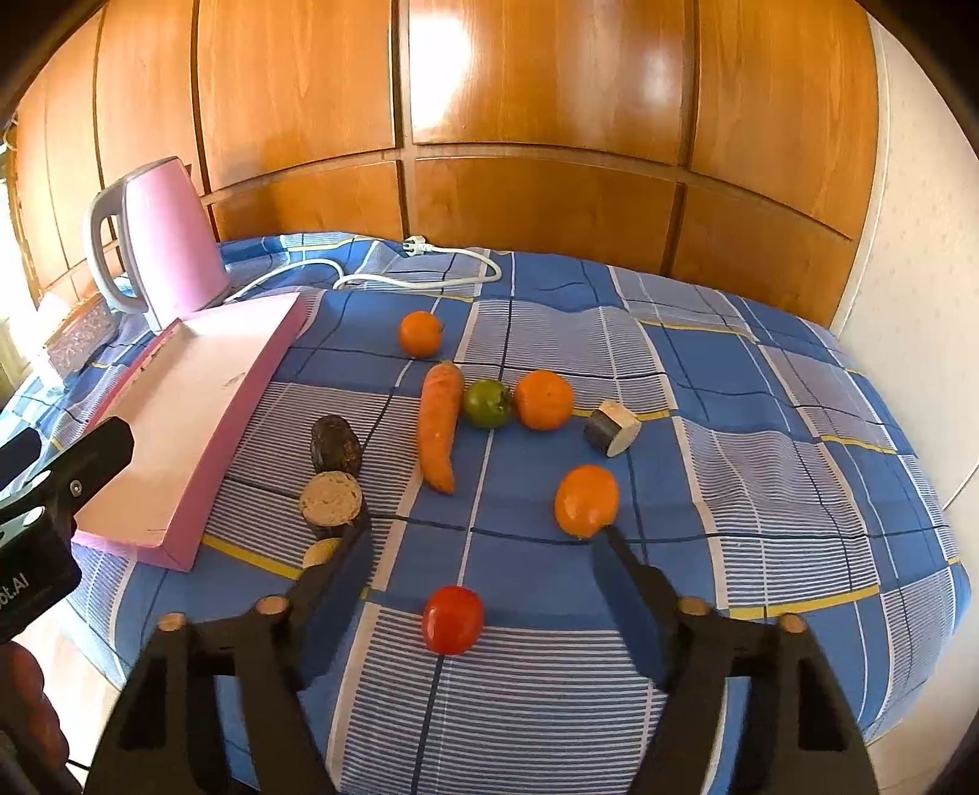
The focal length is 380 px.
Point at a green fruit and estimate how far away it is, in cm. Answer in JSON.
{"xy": [486, 403], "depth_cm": 23.5}
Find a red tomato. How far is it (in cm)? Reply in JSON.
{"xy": [453, 619], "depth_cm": 13.8}
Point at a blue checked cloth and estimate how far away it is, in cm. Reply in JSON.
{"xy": [765, 428], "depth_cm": 24.7}
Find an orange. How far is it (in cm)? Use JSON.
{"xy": [587, 499], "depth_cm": 18.0}
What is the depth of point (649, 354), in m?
0.301
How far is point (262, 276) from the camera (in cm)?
43.6
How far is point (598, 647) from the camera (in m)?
0.143
